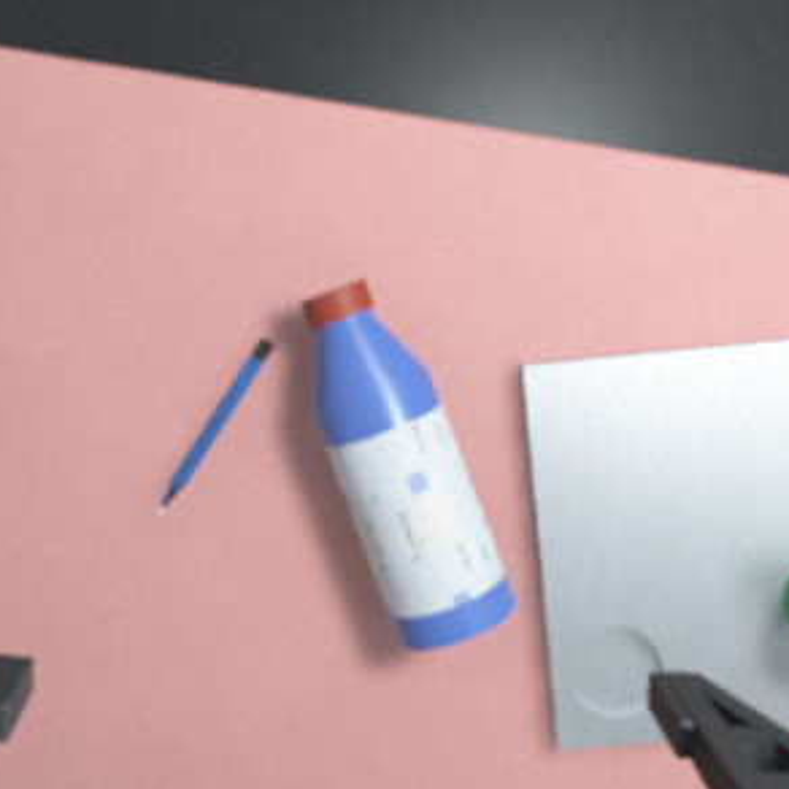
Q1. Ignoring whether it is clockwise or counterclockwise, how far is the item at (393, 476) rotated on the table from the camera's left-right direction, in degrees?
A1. 69

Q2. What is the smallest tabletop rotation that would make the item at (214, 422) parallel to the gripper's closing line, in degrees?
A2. 59

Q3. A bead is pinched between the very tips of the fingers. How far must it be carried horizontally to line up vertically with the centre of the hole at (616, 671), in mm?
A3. 172

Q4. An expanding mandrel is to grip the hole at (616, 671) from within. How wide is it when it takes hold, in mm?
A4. 41

